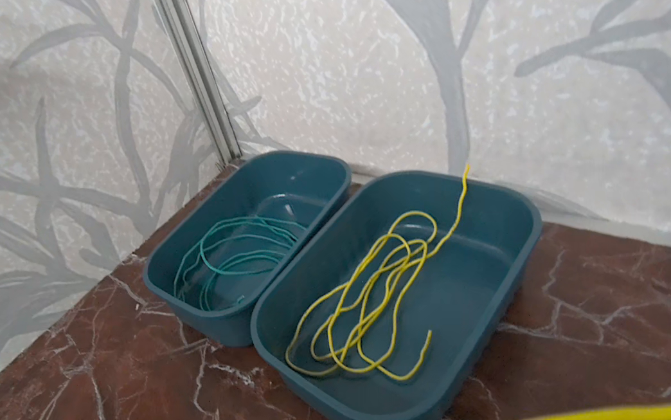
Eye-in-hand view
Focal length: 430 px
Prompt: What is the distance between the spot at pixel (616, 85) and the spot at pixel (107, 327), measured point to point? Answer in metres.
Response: Estimated: 0.556 metres.

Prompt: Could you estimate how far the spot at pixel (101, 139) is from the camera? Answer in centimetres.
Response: Looks like 58.0 centimetres.

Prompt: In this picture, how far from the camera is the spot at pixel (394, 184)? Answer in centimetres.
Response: Estimated at 47.8 centimetres.

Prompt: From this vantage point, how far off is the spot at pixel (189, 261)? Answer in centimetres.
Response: Approximately 49.8 centimetres.

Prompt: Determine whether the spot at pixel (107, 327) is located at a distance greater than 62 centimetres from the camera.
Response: no

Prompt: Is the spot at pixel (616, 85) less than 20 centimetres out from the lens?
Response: no

